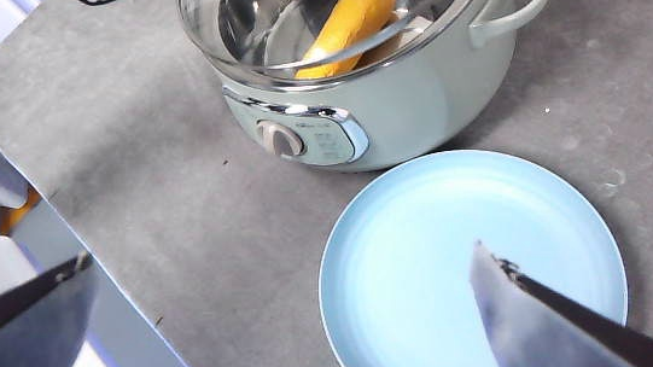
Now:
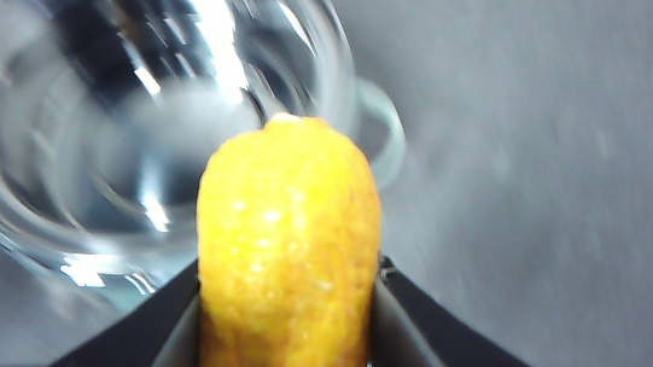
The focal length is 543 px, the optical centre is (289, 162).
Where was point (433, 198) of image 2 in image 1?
[620, 82]
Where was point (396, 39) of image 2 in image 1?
out of view
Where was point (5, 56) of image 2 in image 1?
out of view
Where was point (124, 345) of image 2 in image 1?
on the gripper
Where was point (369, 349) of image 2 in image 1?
on the gripper
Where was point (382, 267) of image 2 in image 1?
on the gripper
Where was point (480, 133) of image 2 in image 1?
out of view
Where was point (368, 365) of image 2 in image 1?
on the gripper
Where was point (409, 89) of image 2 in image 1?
out of view
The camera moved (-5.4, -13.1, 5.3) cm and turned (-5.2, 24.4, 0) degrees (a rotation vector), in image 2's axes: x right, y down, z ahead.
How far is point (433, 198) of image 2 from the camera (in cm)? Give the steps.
Same point in image 1: (620, 82)
Lens distortion: small
With the camera's turn undone = (620, 82) rotated by (5.2, -24.4, 0) degrees = (358, 45)
Shift in y = 45 - 198 = -153 px
Pixels from centre = 45 - 162 = -117 px
Depth = (focal length * move down - pixels from centre * move ahead) / shift = (543 * (-13.1) - (-117) * 5.3) / (-153) = (-7113.3 - (-620.1)) / (-153) = -6493.2 / (-153) = 42.4 cm
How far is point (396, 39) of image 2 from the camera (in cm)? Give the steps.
Same point in image 1: out of view, so can't triangulate
Depth by eye ≈ 48.5 cm
